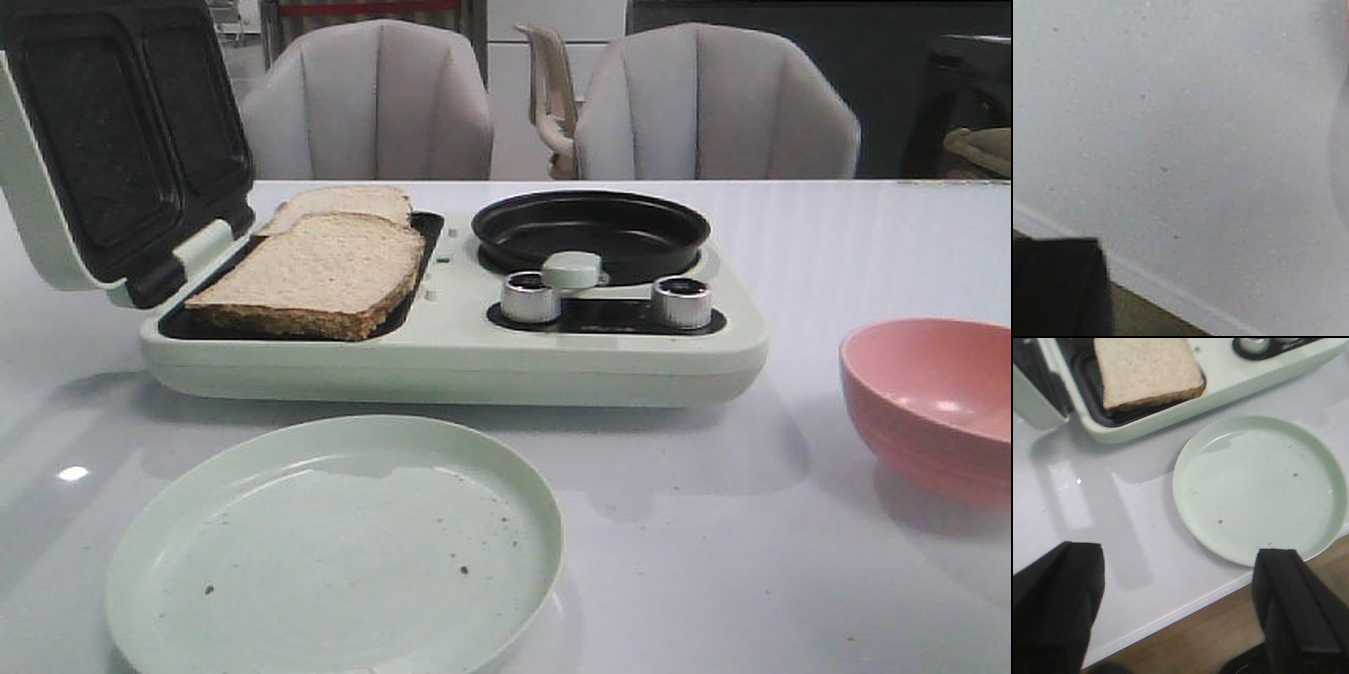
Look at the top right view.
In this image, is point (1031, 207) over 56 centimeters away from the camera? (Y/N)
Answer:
N
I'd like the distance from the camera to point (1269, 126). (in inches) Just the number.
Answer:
13.7
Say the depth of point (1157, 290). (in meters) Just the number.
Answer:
0.335
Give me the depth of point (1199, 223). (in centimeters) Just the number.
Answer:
34.0
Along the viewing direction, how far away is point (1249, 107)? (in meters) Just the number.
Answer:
0.351
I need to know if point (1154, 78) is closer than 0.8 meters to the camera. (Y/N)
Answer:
Y
